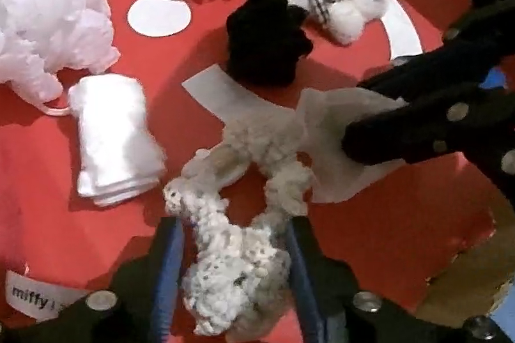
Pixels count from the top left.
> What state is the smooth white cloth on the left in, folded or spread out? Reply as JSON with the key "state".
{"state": "folded"}
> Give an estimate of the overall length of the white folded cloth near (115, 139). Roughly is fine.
roughly 49 mm
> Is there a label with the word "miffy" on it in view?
Yes, a label at the lower left reads "miffy".
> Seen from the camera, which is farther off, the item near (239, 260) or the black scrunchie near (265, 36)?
the black scrunchie
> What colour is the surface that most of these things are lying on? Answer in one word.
Red
